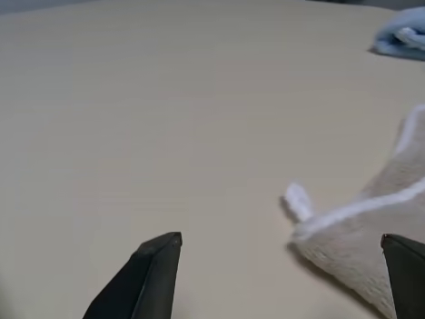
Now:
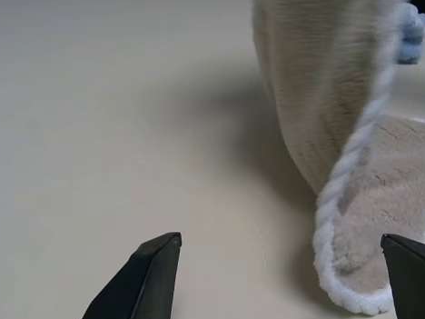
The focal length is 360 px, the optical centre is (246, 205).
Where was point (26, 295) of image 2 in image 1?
[120, 253]
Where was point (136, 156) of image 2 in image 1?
[214, 140]
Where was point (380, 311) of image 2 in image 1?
out of view
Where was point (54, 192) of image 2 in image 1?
[141, 167]
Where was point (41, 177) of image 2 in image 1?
[130, 154]
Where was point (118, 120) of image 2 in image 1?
[197, 107]
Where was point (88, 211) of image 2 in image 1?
[171, 186]
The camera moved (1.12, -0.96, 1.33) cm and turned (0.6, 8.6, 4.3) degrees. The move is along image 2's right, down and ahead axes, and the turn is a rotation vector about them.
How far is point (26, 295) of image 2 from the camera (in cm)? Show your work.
Same point in image 1: (120, 253)
Lens distortion: small
Corrected for the turn = (120, 253) rotated by (-0.6, -8.6, -4.3) degrees = (60, 272)
Disparity in x = 60 − 26 = 34 px
Pixels from centre = 60 − 246 = -186 px
Depth = (focal length × move right − pixels from centre × move ahead) ÷ disparity = (360 × 1.12 − (-186) × 1.33) ÷ 34 = (403.2 − (-247.38)) ÷ 34 = 650.58 ÷ 34 = 19.1 cm
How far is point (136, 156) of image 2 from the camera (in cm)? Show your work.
Same point in image 1: (214, 140)
Lens distortion: small
Corrected for the turn = (214, 140) rotated by (-0.6, -8.6, -4.3) degrees = (154, 147)
Disparity in x = 154 − 136 = 18 px
Pixels from centre = 154 − 246 = -92 px
Depth = (focal length × move right − pixels from centre × move ahead) ÷ disparity = (360 × 1.12 − (-92) × 1.33) ÷ 18 = (403.2 − (-122.36)) ÷ 18 = 525.56 ÷ 18 = 29.2 cm
